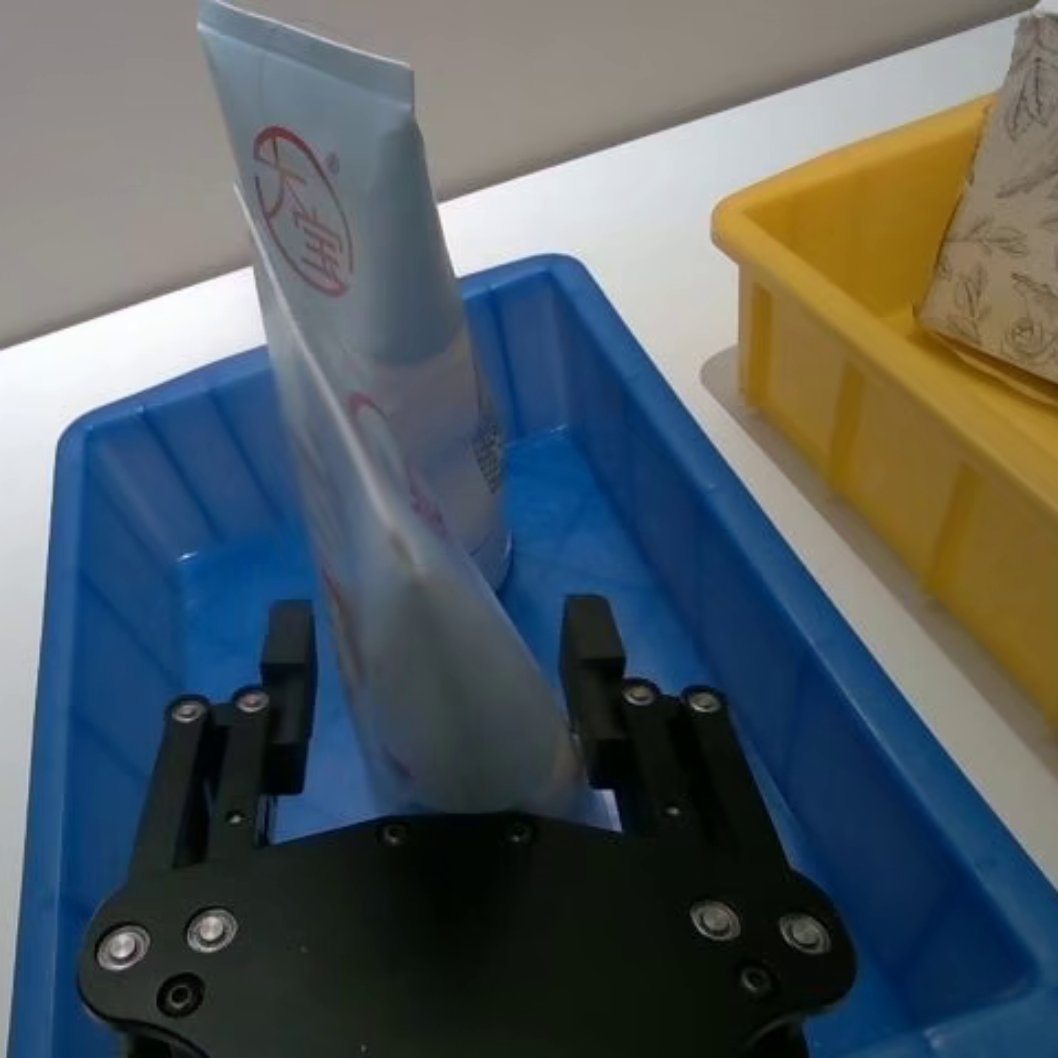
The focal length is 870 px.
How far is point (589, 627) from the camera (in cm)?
16.3
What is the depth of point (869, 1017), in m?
0.187
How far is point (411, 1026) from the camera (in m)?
0.094
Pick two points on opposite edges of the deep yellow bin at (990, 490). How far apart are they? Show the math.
Actual span: about 18.8 cm
Edges: (828, 154), (1054, 722)
Span in pixels = sqrt((1054 - 828)^2 + (722 - 154)^2) = 611 px
